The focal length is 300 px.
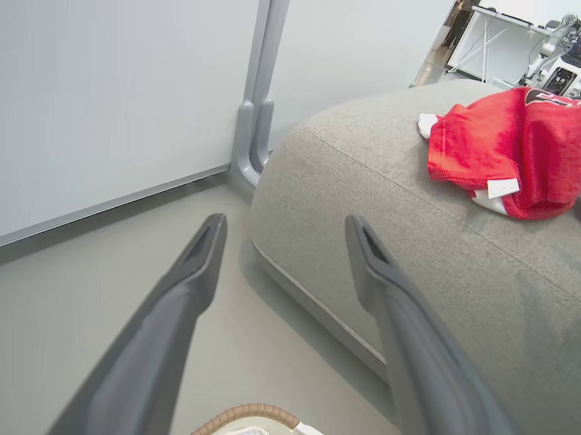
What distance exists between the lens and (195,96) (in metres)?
0.525

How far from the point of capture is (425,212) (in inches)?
12.83

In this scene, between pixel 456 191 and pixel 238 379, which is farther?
pixel 238 379

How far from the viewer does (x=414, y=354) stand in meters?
0.064

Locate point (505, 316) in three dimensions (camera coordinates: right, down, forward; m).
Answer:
(0.212, 0.098, 0.295)

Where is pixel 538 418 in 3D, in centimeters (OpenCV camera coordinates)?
(25.5, 20.8, 30.0)

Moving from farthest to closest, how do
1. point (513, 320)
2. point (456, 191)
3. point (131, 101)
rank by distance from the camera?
point (131, 101) > point (456, 191) > point (513, 320)

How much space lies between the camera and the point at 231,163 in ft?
2.331

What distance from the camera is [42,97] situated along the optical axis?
0.348 meters

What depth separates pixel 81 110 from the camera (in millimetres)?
394

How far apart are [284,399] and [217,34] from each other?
1.959ft

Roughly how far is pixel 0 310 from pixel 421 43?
1.419m

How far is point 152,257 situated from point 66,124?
0.267 m

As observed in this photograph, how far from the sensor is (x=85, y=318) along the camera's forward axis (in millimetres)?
436

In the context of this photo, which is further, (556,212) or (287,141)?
(287,141)

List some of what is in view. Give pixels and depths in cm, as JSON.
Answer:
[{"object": "metal post", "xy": [254, 120], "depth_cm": 68.1}]

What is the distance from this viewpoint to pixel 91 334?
16.65 inches

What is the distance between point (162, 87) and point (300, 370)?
1.686 ft
